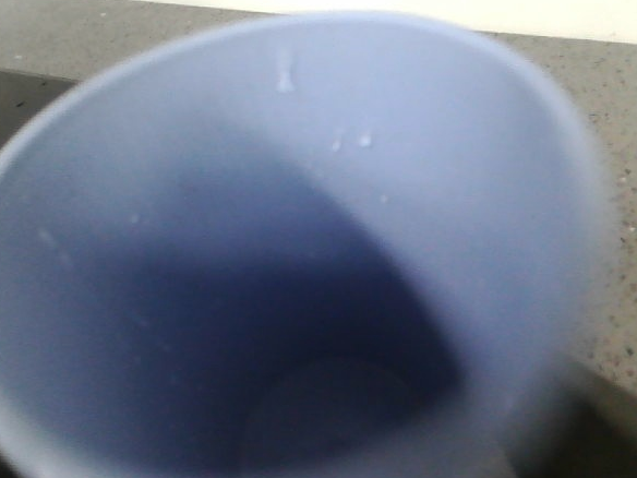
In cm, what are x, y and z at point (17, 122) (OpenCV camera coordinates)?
(-14.9, -5.8, 26.6)

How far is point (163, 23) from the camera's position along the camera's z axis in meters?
0.34

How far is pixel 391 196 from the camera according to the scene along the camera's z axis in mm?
111

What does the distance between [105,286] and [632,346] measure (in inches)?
5.99

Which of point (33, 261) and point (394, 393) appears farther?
point (394, 393)

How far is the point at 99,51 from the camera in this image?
0.32 m

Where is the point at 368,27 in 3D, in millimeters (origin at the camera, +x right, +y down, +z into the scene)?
(9, -37, 93)

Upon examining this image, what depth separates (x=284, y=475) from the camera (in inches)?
5.55

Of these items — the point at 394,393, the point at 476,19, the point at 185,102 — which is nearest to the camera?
the point at 185,102

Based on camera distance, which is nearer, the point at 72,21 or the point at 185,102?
the point at 185,102

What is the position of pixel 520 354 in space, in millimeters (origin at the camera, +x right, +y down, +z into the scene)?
(31, 18, 84)

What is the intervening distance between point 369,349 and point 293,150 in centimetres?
6.7

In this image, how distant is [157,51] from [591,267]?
0.16 meters

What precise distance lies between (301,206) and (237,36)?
39mm

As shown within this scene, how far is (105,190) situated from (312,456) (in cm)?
8.9

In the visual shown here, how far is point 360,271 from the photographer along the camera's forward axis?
0.13m

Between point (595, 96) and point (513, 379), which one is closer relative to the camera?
point (513, 379)

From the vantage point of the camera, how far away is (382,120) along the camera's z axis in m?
0.10

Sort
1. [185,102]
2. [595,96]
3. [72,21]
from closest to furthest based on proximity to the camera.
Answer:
[185,102], [595,96], [72,21]

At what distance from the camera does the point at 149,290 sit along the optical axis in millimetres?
103

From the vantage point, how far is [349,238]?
124 mm

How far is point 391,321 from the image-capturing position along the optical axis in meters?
0.14

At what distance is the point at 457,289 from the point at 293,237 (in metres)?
0.04
